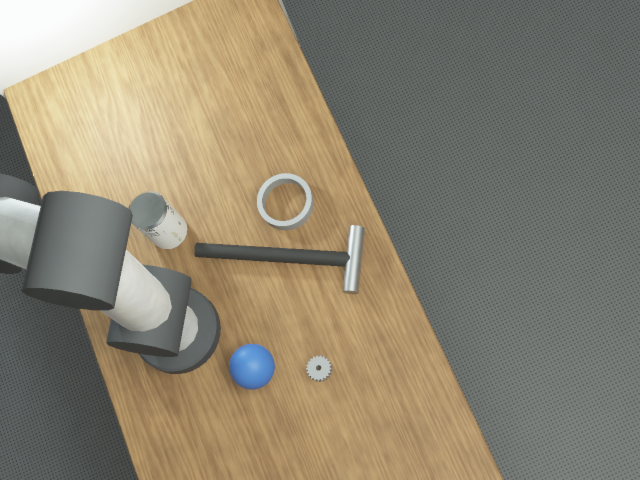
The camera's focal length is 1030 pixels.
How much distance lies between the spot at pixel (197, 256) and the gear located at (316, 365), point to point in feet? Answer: 0.9
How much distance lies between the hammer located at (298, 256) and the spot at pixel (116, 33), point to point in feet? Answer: 1.9
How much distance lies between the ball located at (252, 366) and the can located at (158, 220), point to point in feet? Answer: 0.9
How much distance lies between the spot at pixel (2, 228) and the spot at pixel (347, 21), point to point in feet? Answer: 4.9
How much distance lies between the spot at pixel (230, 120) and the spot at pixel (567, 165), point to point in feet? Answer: 3.1
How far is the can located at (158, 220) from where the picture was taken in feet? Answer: 5.4
